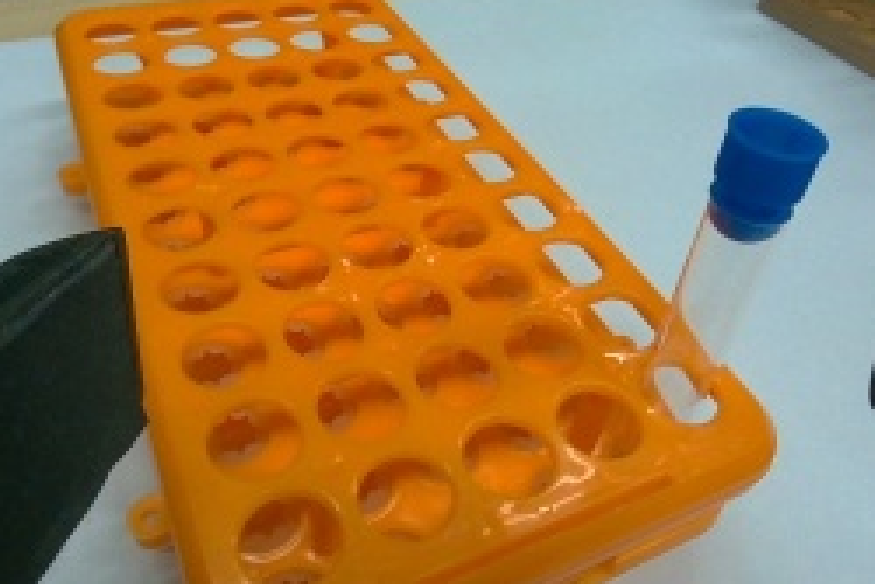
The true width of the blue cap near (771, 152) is 15 millimetres.
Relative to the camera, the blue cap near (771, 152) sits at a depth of 122 millimetres.
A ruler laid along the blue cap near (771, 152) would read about 23 millimetres.
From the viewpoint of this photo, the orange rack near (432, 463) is 149 millimetres away.
